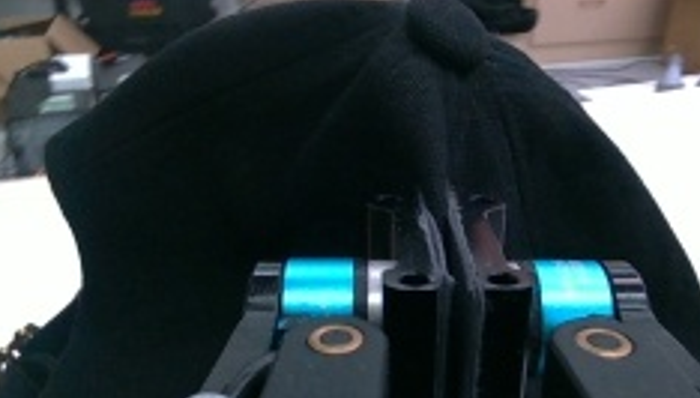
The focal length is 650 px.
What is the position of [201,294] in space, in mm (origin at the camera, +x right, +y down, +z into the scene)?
(-29, 19, 130)

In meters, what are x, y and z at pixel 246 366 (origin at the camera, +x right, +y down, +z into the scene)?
(-0.012, 0.019, 0.075)

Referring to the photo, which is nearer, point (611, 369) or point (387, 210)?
point (611, 369)

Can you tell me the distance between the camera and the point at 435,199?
9.8cm

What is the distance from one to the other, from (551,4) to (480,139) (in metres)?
3.16

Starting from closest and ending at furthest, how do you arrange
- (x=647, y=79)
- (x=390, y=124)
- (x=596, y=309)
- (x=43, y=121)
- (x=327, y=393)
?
(x=327, y=393), (x=596, y=309), (x=390, y=124), (x=43, y=121), (x=647, y=79)

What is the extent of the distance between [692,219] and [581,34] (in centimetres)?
296.2

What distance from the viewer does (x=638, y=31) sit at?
3185 millimetres

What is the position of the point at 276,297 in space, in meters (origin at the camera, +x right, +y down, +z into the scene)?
(-0.010, 0.013, 0.087)

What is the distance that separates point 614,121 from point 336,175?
518 mm

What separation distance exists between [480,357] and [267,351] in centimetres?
2.8

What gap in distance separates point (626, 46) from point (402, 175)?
3.47 m

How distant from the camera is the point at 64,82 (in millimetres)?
1538

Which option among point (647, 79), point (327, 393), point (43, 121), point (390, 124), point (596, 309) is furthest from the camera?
point (647, 79)

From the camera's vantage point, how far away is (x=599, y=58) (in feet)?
10.47

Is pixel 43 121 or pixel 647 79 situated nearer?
pixel 43 121

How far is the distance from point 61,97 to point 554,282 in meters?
1.59

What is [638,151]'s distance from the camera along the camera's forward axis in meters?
0.51

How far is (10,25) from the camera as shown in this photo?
2.44 meters

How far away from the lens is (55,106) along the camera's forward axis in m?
1.46

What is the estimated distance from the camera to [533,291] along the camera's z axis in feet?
0.27

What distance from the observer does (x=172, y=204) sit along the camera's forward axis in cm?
12.7
